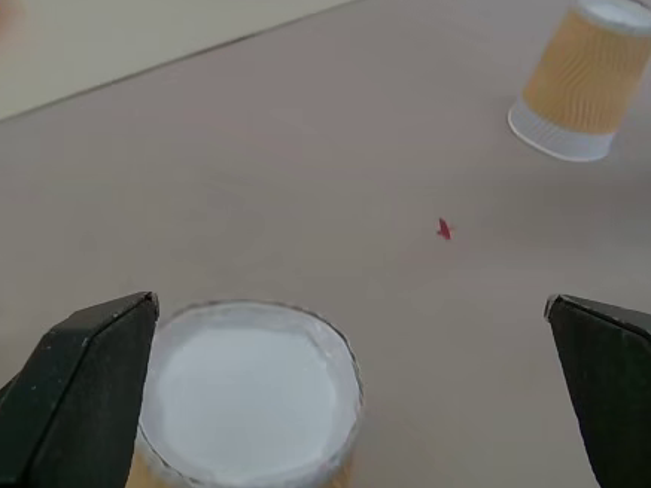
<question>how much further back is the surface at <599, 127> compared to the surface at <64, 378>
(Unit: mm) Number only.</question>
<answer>310</answer>
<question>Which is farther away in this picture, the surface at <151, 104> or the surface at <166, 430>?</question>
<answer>surface at <151, 104></answer>
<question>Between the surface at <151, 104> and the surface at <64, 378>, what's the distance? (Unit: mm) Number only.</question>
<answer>312</answer>
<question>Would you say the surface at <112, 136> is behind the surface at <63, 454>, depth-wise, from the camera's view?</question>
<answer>yep</answer>
